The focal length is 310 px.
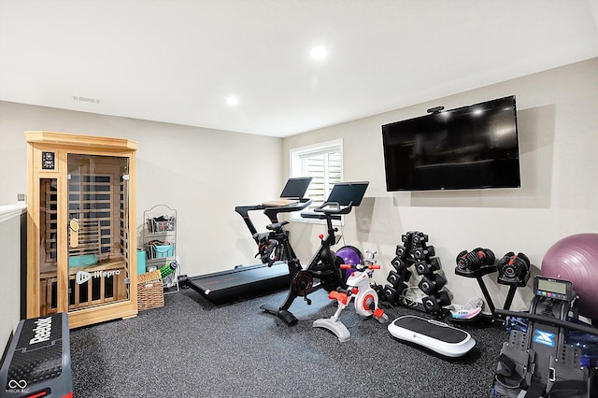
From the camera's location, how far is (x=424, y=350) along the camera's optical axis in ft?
8.86

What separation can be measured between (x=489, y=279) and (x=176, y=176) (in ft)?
14.5

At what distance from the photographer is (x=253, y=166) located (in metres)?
5.67

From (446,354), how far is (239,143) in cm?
439

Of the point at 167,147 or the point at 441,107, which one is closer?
the point at 441,107

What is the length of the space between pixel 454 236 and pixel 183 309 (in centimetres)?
337

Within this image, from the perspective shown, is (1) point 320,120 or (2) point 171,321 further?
(1) point 320,120

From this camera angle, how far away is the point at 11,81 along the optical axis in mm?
3033

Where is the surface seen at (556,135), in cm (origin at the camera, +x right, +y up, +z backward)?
(238, 58, -283)

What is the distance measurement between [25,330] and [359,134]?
4228mm

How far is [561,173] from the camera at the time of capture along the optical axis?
9.20 feet

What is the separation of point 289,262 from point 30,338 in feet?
7.54

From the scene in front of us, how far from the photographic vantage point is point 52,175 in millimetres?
3121

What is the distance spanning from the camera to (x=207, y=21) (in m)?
2.06

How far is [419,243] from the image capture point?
11.7 ft

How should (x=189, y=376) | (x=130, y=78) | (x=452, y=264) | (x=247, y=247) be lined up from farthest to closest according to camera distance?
(x=247, y=247), (x=452, y=264), (x=130, y=78), (x=189, y=376)

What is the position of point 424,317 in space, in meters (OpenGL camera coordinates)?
(1.41, -1.32, -3.42)

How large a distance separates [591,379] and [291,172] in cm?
473

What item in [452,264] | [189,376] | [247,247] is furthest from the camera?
[247,247]

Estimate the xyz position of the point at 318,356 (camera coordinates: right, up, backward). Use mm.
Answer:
(165, -1359, -2637)

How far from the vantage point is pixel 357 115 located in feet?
14.4

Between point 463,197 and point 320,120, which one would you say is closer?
point 463,197

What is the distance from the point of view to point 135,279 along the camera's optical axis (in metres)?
3.61
